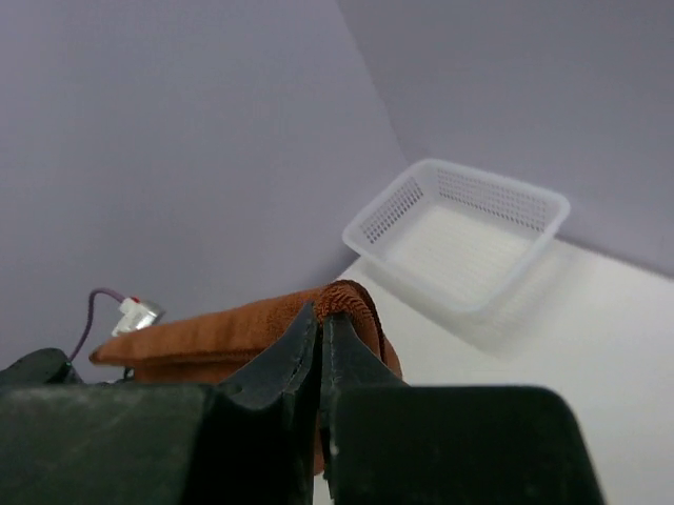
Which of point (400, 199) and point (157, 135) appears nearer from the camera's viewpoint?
point (157, 135)

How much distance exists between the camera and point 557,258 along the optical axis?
0.708 m

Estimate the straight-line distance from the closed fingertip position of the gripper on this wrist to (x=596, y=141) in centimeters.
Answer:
55.0

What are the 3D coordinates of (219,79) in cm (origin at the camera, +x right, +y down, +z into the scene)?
(-19.6, -28.9, 67.8)

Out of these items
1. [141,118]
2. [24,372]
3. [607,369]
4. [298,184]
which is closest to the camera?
[24,372]

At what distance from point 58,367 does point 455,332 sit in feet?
1.815

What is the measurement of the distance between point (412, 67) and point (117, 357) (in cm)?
64.8

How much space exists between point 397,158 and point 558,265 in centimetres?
42.5

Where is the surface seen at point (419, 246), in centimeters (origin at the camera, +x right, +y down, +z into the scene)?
(16.8, -1.8, 87.0)

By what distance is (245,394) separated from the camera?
6.9 centimetres

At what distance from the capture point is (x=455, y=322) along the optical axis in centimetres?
70.9

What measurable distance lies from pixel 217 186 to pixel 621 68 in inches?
23.90

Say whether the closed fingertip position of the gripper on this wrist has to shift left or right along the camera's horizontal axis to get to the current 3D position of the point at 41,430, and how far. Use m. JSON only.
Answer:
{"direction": "left", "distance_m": 0.018}

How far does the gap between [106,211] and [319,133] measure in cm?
40.6

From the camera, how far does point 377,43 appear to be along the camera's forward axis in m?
0.743

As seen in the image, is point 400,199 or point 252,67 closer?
point 252,67

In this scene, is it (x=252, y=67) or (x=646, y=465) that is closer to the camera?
(x=646, y=465)

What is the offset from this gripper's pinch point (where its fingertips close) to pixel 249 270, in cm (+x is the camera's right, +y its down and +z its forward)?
(-17.6, 1.2, 69.1)

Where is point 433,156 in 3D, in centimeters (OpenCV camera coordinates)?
(19.8, -20.9, 87.6)

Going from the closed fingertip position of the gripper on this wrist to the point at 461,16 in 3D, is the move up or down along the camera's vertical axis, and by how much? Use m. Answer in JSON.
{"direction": "up", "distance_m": 0.346}

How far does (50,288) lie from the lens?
2.122 feet

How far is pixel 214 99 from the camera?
684mm

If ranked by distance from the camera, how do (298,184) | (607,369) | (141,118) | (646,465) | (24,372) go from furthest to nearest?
1. (298,184)
2. (141,118)
3. (607,369)
4. (646,465)
5. (24,372)

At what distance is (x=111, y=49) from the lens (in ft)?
1.905

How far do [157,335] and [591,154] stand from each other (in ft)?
1.905

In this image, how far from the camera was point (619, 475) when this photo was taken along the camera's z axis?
480 millimetres

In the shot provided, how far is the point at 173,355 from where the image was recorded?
0.245 metres
